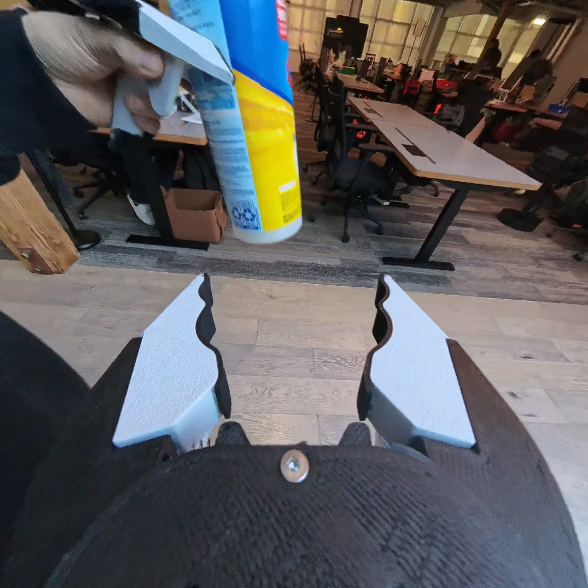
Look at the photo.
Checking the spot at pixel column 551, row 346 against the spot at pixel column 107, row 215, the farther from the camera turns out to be the spot at pixel column 107, row 215.
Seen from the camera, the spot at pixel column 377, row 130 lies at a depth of two hundred two centimetres.
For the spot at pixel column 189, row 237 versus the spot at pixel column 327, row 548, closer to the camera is the spot at pixel column 327, row 548.
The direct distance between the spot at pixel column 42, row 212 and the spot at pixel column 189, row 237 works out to seventy-six centimetres.
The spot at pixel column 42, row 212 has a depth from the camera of one hundred thirty-two centimetres.
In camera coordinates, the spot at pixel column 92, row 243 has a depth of one hundred sixty-seven centimetres.
